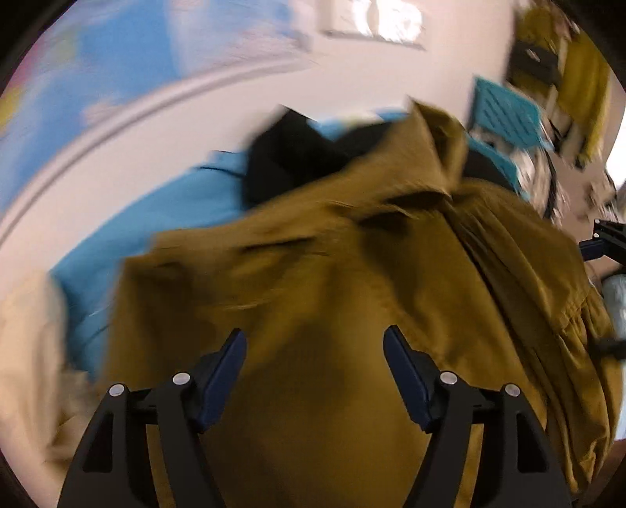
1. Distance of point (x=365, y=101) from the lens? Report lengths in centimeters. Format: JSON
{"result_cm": 32.1}
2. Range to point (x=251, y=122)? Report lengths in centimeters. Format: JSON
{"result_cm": 25.1}
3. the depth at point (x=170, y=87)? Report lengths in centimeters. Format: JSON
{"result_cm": 15.4}
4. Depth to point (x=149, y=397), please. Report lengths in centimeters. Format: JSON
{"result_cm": 6.3}
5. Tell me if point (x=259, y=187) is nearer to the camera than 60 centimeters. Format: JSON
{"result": true}
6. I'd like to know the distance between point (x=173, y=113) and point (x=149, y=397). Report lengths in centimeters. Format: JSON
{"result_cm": 25.2}
